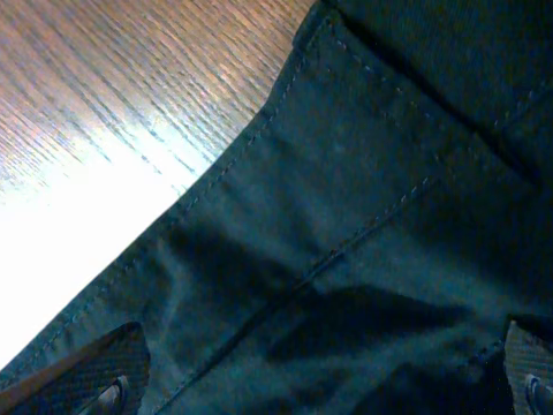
Prompt: how far should the hand go to the side and up or down to be in front of the navy garment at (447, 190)
Response: right 33mm and up 32mm

